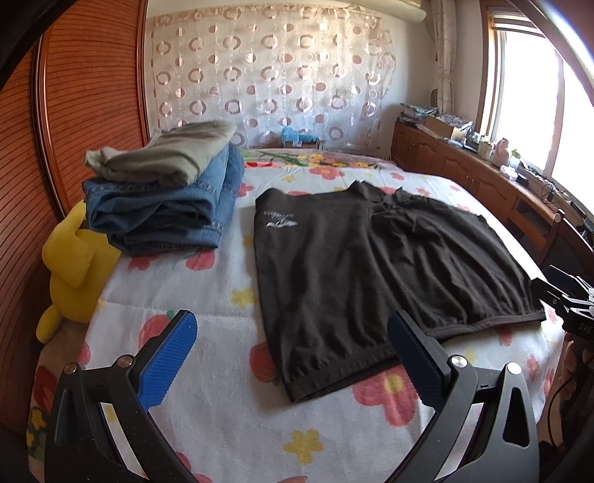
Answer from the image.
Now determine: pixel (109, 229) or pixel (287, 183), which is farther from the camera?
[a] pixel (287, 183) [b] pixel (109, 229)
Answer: [a] pixel (287, 183)
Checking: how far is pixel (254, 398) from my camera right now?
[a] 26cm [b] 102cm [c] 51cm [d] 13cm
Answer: [d] 13cm
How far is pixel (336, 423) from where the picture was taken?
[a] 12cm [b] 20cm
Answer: [a] 12cm
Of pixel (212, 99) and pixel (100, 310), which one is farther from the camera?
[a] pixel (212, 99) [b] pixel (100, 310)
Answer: [a] pixel (212, 99)
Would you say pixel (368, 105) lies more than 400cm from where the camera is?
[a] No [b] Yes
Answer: [a] No
